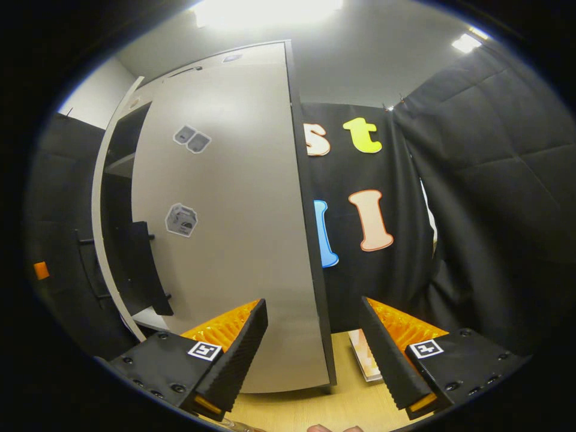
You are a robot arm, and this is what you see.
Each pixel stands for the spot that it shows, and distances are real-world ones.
the spot at pixel (x=222, y=275)–the spot at pixel (x=306, y=155) distance: 21.9 centimeters.
Distance (the spot at pixel (x=335, y=305), the spot at pixel (x=215, y=152)): 77.4 centimeters.
the spot at pixel (x=264, y=197) distance from the spot at pixel (x=323, y=126): 83.1 centimeters.
deeper of the spot at pixel (x=408, y=158) and the spot at pixel (x=222, y=275): The spot at pixel (x=408, y=158).
sensor-to-spot at pixel (x=306, y=155) distance: 25.5 centimeters.
